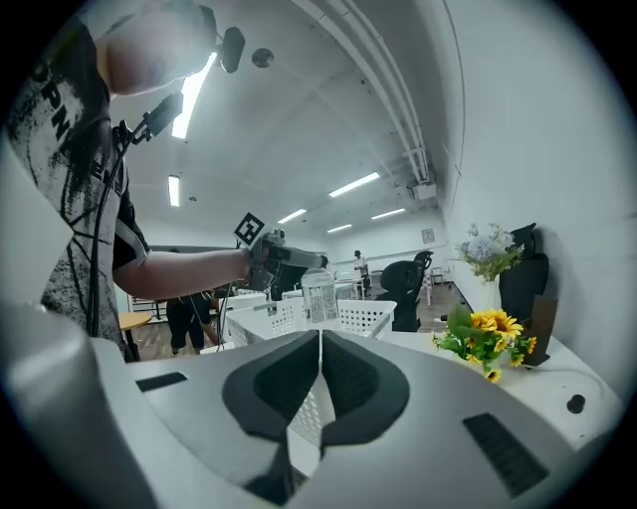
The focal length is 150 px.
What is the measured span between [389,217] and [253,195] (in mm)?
5244

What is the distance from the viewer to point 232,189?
12.859ft

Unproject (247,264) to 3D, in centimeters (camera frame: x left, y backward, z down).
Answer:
(15.5, -30.4, 2.0)

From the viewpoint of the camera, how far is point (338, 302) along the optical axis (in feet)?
1.34

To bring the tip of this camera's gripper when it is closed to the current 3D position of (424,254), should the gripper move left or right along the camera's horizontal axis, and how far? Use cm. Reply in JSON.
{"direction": "right", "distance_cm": 100.7}

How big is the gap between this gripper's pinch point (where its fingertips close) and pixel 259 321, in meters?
0.38

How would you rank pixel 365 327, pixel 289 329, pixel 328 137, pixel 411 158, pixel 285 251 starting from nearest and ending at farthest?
pixel 285 251 < pixel 365 327 < pixel 289 329 < pixel 411 158 < pixel 328 137

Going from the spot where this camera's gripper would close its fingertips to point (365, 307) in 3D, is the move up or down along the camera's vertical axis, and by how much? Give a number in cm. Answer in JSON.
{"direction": "down", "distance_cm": 7.8}

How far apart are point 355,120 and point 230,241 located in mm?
4988

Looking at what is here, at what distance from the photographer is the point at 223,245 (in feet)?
15.21

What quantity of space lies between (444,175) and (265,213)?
555.3cm

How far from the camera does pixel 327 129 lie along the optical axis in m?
2.41

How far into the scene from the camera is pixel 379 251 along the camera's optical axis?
606.6 centimetres

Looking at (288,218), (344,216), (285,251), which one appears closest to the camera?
(285,251)

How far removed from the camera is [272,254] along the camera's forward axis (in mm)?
290

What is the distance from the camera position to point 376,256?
6.13 metres

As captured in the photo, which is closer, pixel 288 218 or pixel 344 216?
pixel 288 218

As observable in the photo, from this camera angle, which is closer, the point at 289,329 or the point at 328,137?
the point at 289,329

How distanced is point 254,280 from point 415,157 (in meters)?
3.32

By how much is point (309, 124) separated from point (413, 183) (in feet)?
9.76

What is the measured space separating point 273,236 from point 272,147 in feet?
11.22

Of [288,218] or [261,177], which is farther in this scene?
[288,218]

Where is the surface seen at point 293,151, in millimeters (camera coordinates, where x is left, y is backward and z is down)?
(585, -2920, -2301)

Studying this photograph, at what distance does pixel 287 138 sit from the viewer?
255.1 cm

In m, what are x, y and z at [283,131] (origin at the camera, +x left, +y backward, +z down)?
(0.697, -2.366, -2.374)

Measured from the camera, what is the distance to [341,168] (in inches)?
143.39

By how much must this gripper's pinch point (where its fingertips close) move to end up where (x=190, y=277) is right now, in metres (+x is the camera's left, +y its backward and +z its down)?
(0.258, -0.146, -0.007)
